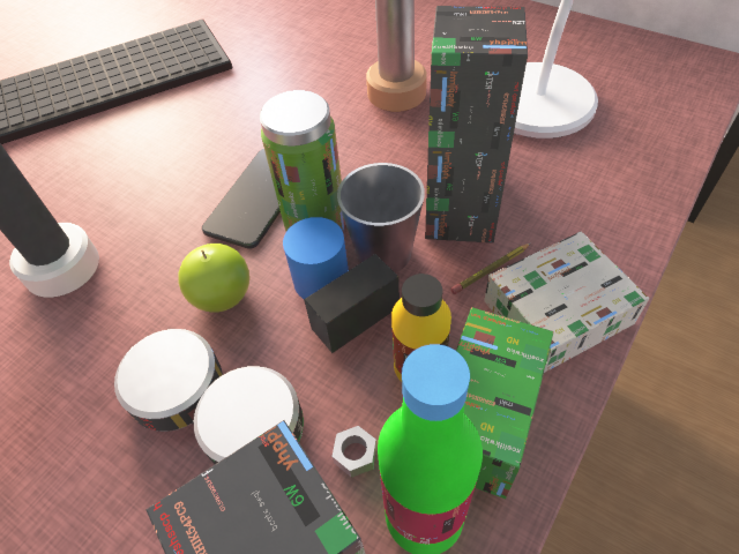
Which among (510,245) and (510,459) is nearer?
(510,459)

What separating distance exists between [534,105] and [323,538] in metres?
0.590

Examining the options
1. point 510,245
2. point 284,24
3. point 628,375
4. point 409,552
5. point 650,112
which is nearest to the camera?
point 409,552

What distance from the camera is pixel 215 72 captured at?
31.50 inches

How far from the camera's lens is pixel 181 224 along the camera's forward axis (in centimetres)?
63.7

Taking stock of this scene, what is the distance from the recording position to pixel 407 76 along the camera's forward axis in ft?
2.334

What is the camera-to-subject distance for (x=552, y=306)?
0.497 metres

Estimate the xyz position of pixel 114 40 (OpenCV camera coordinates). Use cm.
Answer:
(-38.3, -35.5, 87.1)

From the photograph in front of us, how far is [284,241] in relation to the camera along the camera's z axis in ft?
1.745

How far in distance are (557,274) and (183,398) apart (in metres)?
0.339

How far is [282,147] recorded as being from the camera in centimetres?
50.3

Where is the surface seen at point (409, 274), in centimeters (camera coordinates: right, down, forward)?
(4.0, -0.3, 58.0)

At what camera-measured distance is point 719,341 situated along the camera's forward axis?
5.053 feet

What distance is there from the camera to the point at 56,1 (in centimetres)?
95.3

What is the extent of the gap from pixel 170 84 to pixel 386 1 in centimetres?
32.7

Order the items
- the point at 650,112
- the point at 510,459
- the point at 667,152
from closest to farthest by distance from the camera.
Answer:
the point at 510,459 → the point at 667,152 → the point at 650,112

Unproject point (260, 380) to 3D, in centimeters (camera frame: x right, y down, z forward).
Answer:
(-9.0, 8.5, 47.9)

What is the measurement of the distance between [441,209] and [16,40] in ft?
2.462

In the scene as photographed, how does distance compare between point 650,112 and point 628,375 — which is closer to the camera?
point 650,112

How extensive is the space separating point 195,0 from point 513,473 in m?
0.873

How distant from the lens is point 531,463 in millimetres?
461

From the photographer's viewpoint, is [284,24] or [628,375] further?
[628,375]

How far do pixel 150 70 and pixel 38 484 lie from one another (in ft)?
1.806
